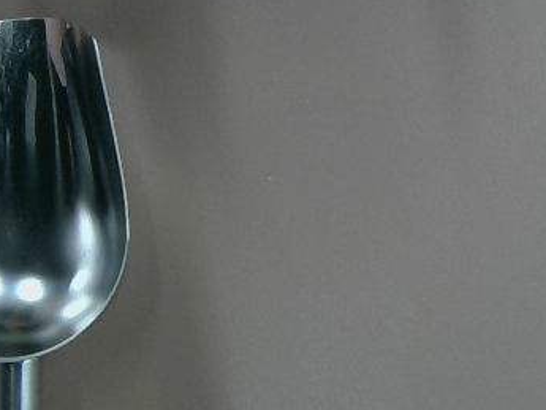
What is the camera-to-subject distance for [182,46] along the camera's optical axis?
0.34 meters

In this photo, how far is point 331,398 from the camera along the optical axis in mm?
362

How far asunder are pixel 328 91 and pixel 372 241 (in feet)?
0.25

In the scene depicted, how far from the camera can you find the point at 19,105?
1.084 feet

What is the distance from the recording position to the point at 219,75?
13.62 inches

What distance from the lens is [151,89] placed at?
0.35 metres

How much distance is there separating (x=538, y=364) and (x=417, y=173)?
11.2cm

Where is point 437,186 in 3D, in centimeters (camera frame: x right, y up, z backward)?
(7.9, 0.9, -34.6)

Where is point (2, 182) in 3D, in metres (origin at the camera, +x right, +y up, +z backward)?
(-0.116, 0.010, -0.327)

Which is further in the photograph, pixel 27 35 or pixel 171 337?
pixel 171 337

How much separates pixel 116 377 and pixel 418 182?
0.17 m

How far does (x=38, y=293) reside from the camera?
0.32m

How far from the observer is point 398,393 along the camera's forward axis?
0.36 metres

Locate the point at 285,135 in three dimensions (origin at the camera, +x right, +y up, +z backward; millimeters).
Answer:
(6, 33, -348)

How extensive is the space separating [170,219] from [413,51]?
0.14 metres

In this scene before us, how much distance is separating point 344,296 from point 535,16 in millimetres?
162

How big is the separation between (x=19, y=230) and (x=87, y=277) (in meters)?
0.04

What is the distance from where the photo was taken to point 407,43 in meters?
0.34

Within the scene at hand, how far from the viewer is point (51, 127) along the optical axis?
0.33 m
